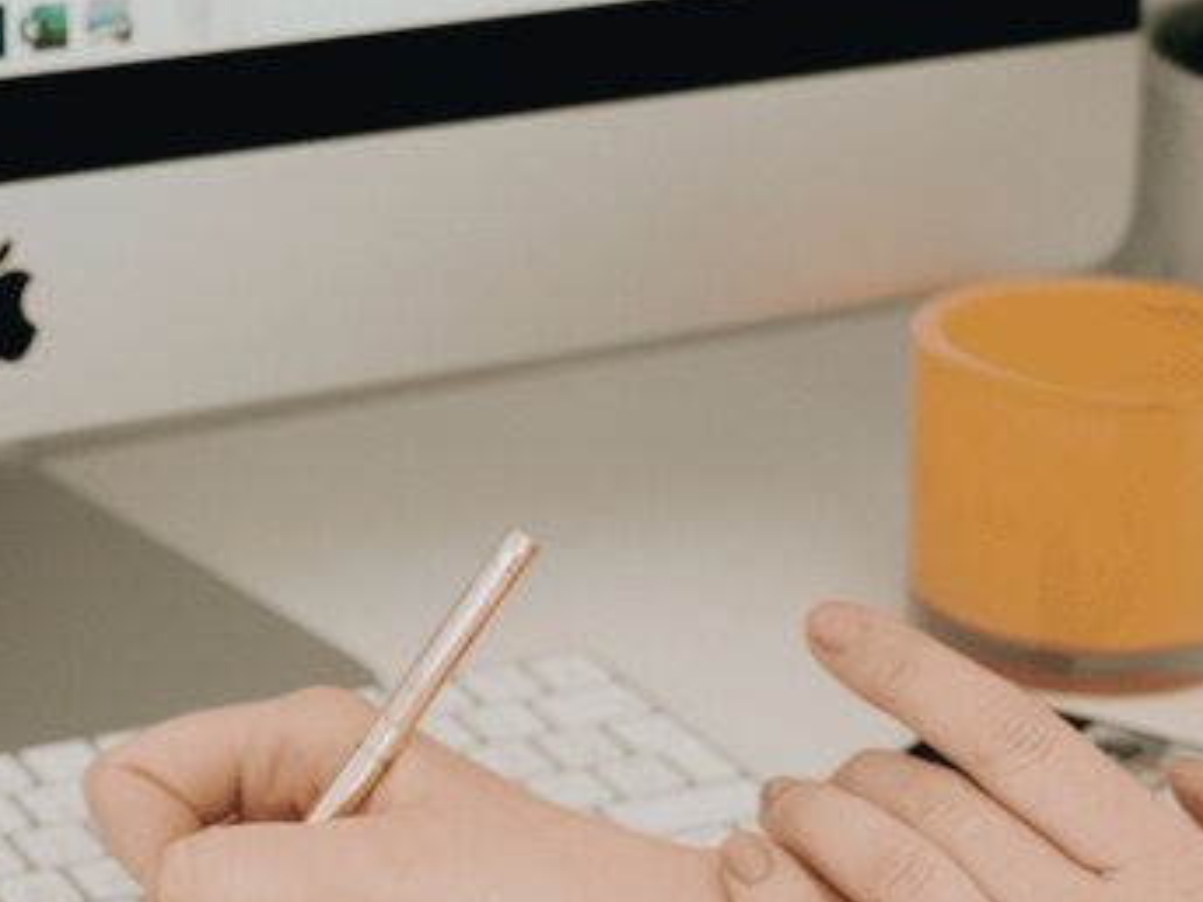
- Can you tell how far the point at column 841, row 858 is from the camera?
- 1.15m.
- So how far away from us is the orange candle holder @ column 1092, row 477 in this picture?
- 1.34m.
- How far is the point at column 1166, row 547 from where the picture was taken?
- 1.35m.
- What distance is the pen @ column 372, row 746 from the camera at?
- 1.13m.
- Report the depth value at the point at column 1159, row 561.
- 1.35m.
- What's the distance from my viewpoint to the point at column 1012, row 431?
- 1.35m.
